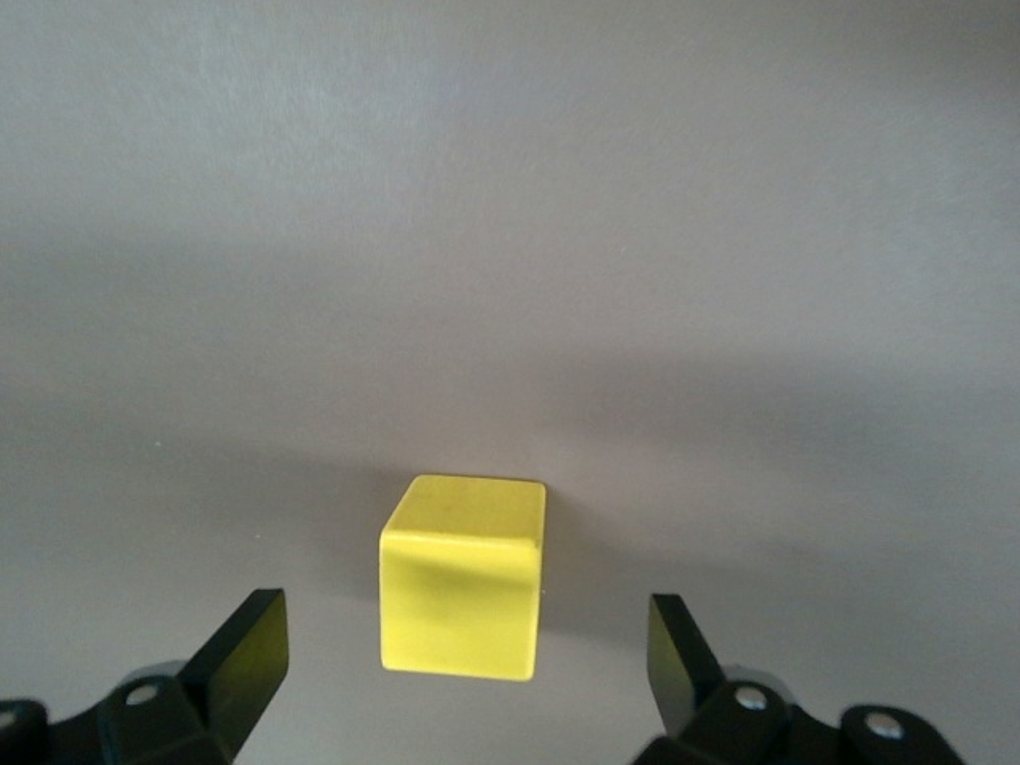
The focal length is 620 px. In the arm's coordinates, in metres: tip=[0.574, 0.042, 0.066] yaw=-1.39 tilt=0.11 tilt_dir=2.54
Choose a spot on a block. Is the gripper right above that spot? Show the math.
Block: pixel (462, 596)
Where the gripper would land: (483, 566)
Gap right in the image ≈ -0.007 m
Gap up in the image ≈ -0.010 m
Image right, in the arm's axes = (cos(yaw), sin(yaw)) = (cos(-1.39), sin(-1.39)) = (0.180, -0.984)
Image up, in the arm's axes = (-sin(yaw), cos(yaw)) = (0.984, 0.180)
Move = gap right * image right + gap up * image up = -0.007 * (0.180, -0.984) + (-0.010) * (0.984, 0.180) = (-0.011, 0.005) m
Target = tip + move = (0.574, 0.042) + (-0.011, 0.005) = (0.563, 0.047) m
Distance to move = sqrt((-0.011)^2 + 0.005^2) = 0.012 m
Lined up (within 0.02 m)? 0.012 < 0.02, so yes
